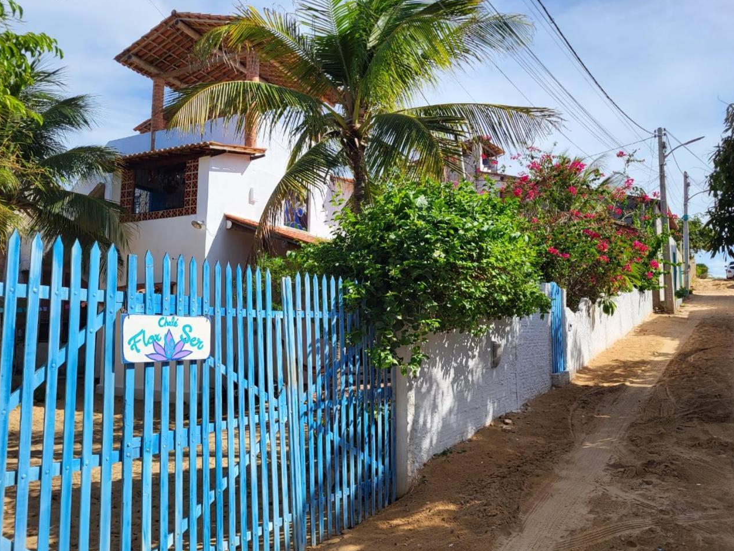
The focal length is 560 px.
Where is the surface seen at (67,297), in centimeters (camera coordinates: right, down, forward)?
(-156, 12, 289)

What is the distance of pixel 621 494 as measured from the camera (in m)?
5.37

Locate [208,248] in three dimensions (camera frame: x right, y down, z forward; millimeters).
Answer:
(-3344, -572, 11740)

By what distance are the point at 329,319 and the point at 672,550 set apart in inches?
128

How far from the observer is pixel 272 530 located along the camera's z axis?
4.72 metres

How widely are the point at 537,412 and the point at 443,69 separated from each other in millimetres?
5397

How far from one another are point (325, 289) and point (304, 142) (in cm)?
473

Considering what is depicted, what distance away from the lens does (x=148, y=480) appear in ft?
10.3

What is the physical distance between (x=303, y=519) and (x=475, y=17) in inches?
264

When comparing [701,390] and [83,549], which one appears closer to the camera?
[83,549]

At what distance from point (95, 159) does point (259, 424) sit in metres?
9.98

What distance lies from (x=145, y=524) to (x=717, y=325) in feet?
57.8

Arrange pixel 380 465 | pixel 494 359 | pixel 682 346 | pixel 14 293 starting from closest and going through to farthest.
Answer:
pixel 14 293, pixel 380 465, pixel 494 359, pixel 682 346

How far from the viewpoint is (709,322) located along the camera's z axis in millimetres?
17546

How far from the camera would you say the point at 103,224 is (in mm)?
11697

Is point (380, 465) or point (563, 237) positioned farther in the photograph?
point (563, 237)

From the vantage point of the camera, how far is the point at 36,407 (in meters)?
8.75

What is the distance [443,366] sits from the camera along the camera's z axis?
20.9 ft

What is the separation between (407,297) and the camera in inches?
216

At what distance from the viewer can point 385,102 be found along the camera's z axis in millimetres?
8336

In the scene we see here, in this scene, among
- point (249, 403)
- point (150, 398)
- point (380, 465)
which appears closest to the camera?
point (150, 398)

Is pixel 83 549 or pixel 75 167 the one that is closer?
pixel 83 549

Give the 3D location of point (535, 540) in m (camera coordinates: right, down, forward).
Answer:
(1.41, 2.21, 4.63)
